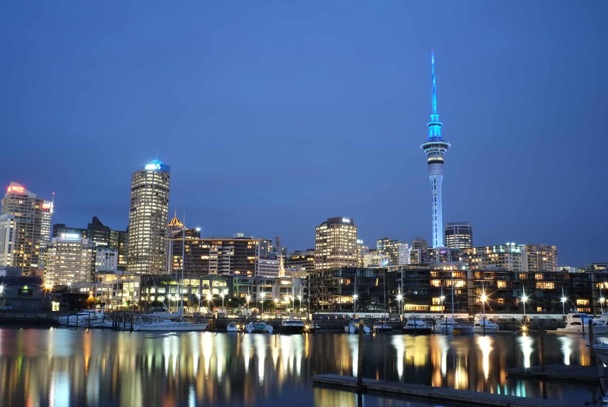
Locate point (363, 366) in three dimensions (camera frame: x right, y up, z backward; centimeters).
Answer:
(579, -1601, -5769)

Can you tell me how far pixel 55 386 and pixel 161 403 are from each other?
35.6 feet

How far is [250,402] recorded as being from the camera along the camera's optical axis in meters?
39.6

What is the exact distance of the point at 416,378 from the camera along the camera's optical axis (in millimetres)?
50469

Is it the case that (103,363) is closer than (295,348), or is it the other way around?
(103,363)

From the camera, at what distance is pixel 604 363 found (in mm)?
50219

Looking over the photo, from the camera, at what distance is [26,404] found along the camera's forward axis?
36.9 meters

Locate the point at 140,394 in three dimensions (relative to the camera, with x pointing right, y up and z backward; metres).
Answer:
(-11.39, -13.32, -41.09)

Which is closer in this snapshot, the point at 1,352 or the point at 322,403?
the point at 322,403

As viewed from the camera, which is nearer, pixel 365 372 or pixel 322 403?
pixel 322 403

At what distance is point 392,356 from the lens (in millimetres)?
68688

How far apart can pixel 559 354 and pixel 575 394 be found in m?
33.9

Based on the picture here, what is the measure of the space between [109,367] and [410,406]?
1199 inches

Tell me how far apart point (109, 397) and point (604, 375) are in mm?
36586

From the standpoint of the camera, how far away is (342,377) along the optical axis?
4419 cm

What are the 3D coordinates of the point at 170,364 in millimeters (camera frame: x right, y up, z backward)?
(-13042, -15712, -57406)

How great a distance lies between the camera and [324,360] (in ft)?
208

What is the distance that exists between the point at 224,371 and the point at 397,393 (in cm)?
1931

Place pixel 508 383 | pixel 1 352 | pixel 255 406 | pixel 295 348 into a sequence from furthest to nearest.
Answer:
1. pixel 295 348
2. pixel 1 352
3. pixel 508 383
4. pixel 255 406

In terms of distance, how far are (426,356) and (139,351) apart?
34.4m

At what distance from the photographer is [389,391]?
40375 mm

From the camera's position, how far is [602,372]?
1788 inches

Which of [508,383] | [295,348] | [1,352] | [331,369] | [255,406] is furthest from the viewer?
[295,348]
